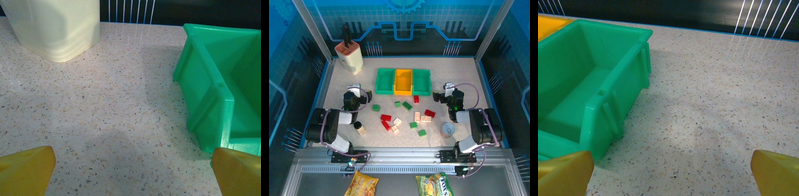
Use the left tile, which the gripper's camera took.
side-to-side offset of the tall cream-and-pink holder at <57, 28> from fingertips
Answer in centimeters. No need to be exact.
11 cm left
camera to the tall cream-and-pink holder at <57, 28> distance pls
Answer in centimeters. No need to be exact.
around 23 cm
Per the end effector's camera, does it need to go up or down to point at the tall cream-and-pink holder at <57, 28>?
up
